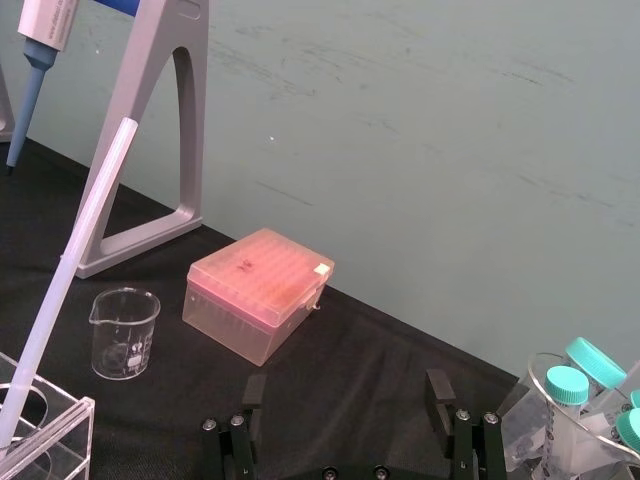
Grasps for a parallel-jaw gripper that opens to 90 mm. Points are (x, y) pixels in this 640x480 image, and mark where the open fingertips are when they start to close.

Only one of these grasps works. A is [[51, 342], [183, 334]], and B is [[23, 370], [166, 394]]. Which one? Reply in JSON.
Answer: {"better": "A", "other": "misses"}

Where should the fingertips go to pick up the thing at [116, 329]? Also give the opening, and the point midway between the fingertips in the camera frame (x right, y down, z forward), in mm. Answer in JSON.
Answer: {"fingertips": [[69, 337], [171, 338]], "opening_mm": 61, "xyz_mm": [-133, 61, 260]}

